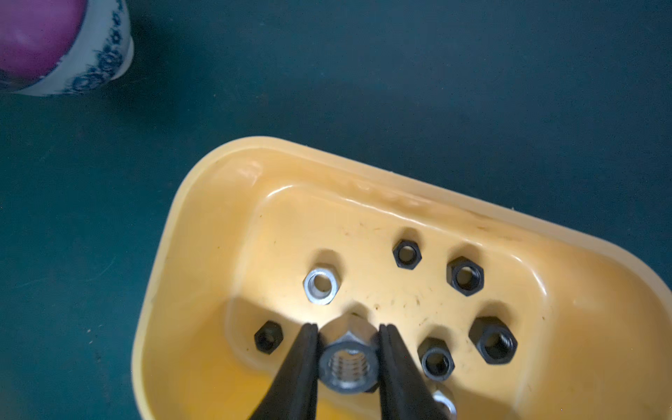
The camera's distance to the surface at (x=128, y=346) comes out to 20.2 centimeters.
The camera's distance to the surface at (x=266, y=352) comes out to 17.2 centimeters.
The camera's distance to the surface at (x=509, y=387) comes out to 16.5 centimeters.
The camera's distance to the surface at (x=614, y=305) comes out to 12.6 centimeters.
